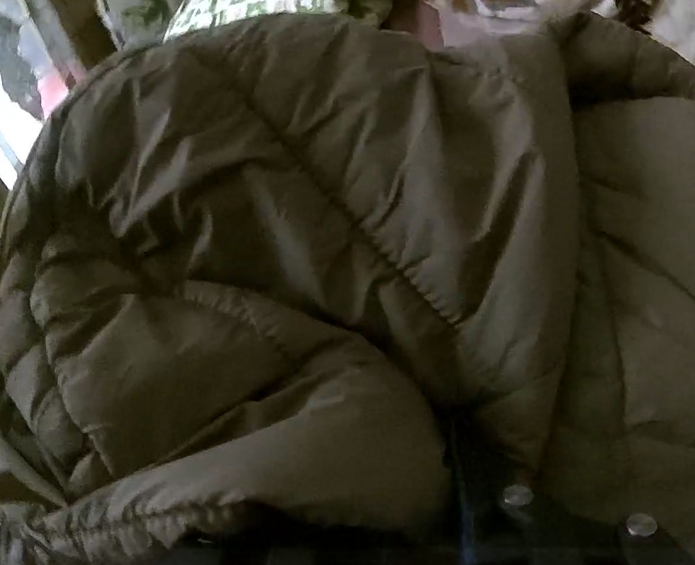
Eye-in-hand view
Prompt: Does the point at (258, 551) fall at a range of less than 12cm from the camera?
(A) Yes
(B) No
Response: A

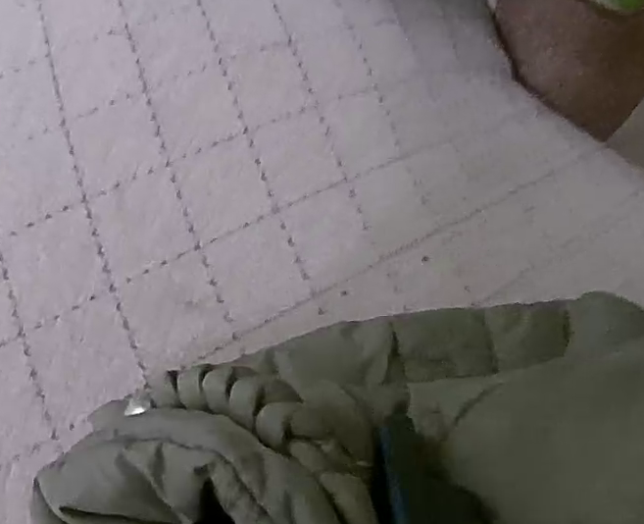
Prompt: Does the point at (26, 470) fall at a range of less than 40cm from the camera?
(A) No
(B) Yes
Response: B

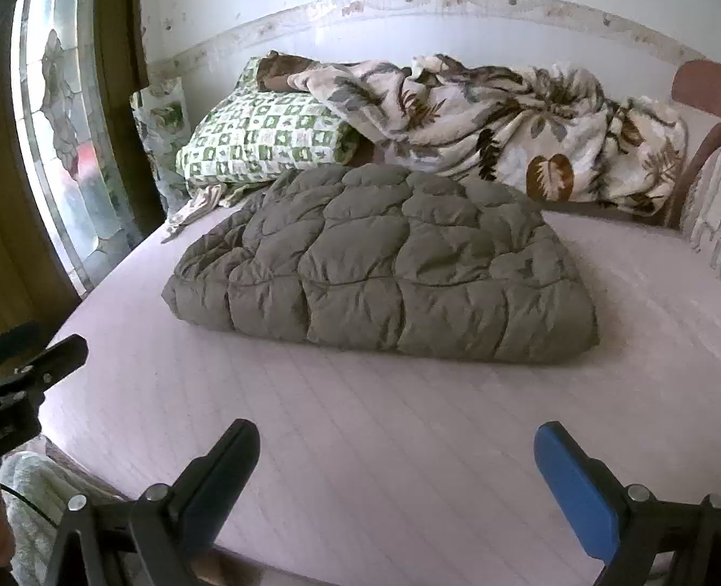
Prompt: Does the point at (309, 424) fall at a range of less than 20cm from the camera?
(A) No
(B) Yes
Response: A

